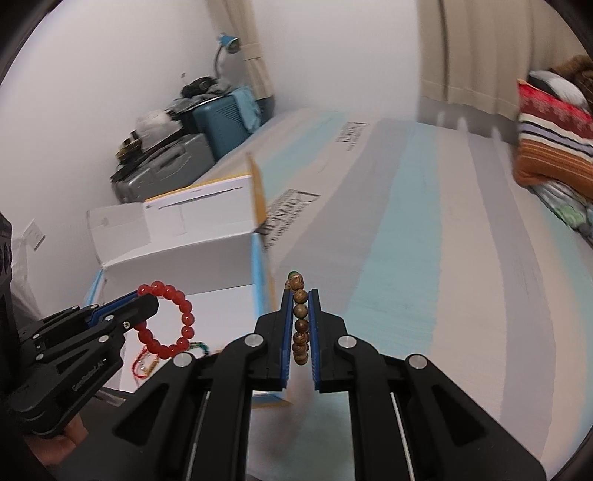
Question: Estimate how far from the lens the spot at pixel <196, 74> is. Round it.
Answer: approx. 92 cm

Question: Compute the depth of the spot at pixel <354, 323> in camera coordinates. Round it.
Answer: approx. 33 cm

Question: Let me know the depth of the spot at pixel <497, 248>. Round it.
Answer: approx. 39 cm

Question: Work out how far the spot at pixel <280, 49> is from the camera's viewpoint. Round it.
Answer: approx. 90 cm

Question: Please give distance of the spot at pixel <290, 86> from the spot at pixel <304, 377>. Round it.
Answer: approx. 131 cm

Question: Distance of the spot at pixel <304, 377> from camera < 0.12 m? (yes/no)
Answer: no

